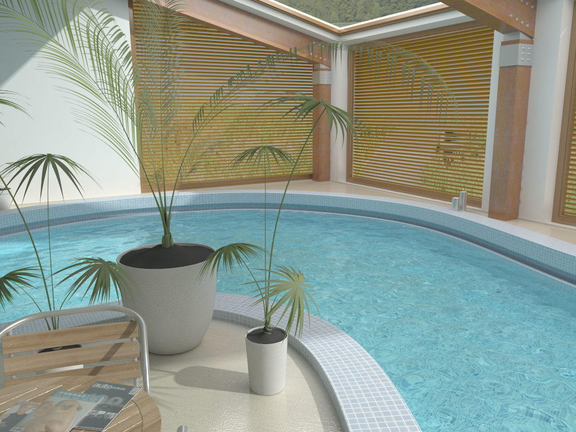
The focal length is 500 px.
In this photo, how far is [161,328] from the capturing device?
3186mm

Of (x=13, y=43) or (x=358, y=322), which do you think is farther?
(x=13, y=43)

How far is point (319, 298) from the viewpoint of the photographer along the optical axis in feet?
16.5

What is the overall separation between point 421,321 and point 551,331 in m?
1.07

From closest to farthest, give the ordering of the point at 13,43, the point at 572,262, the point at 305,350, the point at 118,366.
1. the point at 118,366
2. the point at 305,350
3. the point at 572,262
4. the point at 13,43

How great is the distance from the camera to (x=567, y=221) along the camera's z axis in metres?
7.01

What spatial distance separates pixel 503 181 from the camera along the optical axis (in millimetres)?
7246

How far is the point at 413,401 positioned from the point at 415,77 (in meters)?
7.64

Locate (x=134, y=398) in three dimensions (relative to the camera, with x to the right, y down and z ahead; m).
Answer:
(-0.48, 0.57, 1.55)

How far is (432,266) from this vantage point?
238 inches

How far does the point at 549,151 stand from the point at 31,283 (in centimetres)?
682

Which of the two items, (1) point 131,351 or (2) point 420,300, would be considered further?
(2) point 420,300

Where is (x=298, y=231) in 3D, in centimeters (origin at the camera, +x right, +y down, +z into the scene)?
(16, 24, 787)

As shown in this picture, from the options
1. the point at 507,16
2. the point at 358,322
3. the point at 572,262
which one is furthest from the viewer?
the point at 507,16

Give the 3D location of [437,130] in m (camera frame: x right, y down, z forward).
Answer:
(2.78, -1.59, 9.25)

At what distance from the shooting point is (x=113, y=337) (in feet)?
7.27

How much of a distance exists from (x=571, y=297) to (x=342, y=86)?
7.24 meters

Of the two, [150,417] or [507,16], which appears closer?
[150,417]

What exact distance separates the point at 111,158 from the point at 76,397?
8.58 meters

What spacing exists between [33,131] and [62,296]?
4.84 meters

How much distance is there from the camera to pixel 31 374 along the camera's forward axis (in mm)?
3108

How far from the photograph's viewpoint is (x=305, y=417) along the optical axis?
2.65m

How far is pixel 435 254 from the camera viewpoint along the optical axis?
258 inches
